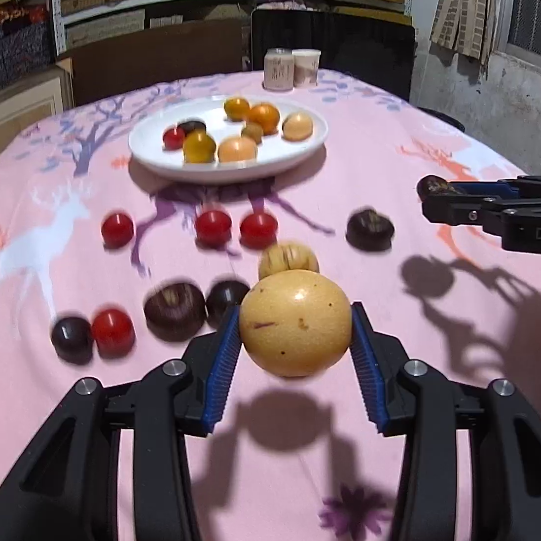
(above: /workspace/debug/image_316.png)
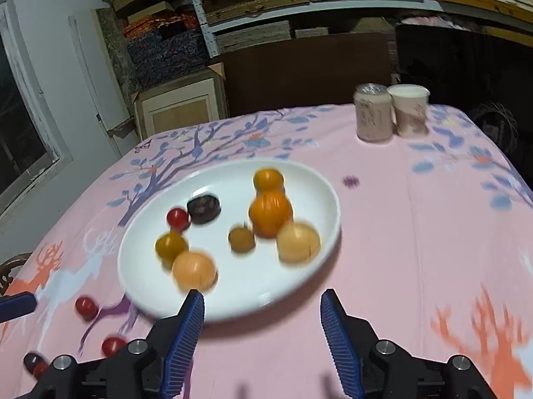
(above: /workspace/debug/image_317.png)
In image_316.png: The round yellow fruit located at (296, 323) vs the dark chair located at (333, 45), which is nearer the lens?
round yellow fruit
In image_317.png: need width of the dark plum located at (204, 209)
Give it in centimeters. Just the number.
4.1
